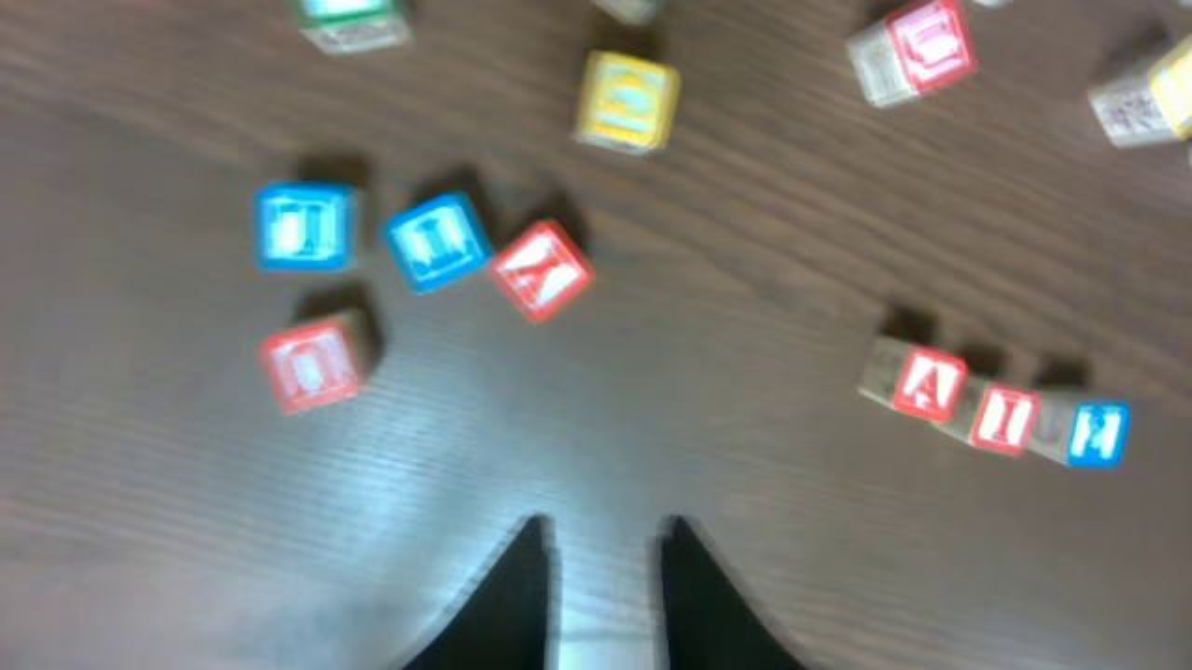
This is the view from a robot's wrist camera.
If a vertical line is drawn on the image halfway between the red-faced cube located at column 311, row 352 and the block located at column 630, row 84, is the block located at column 630, row 84 to its left or right? right
An instruction says 'move ___ from the red-faced cube located at column 311, row 352 to reach the block located at column 630, row 84' in the camera's view. Which word would make it wrong, left or right? left
